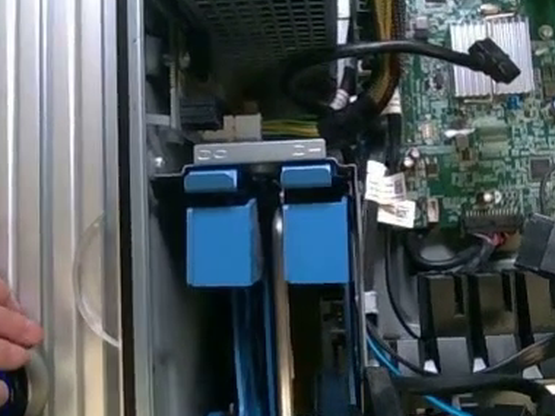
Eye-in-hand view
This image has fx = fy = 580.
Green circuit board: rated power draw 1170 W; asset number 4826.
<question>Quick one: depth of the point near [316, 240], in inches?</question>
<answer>7.5 inches</answer>
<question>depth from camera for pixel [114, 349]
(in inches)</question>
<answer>14.5 inches</answer>
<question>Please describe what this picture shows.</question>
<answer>The picture shows the open interior of a computer or server, with two blue pieces in a metal bracket at the centre, a green circuit board and cables to the right, and part of a hand by a ribbed metal surface at the left.</answer>
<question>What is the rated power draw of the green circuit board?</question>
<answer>The rated power draw of the green circuit board is 1170 W.</answer>
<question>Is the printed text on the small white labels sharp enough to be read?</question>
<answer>No, it is too blurry.</answer>
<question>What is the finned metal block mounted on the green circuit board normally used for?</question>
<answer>Dissipating heat from a chip.</answer>
